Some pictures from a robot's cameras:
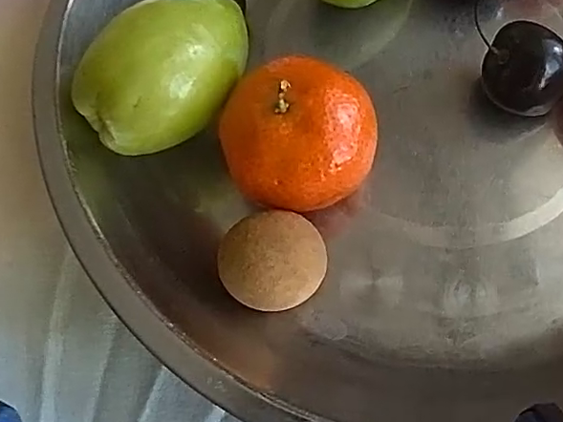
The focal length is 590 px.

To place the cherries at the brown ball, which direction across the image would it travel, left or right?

Left.

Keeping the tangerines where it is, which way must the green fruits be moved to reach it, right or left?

Right.

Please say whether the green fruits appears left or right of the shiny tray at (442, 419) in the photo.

Left.

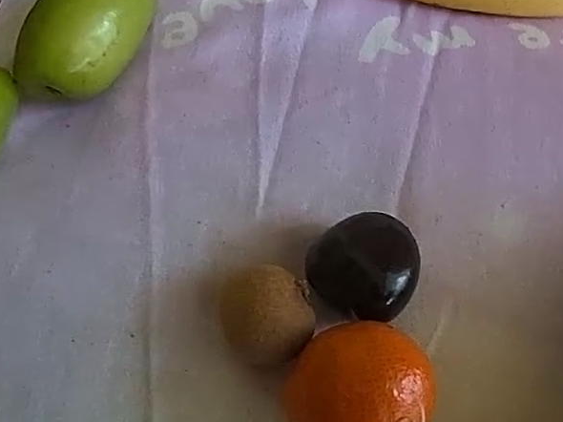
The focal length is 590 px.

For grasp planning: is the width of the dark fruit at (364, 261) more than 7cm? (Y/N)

N.

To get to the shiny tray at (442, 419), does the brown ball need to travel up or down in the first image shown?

Down.

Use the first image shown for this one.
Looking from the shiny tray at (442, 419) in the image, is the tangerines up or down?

Up.

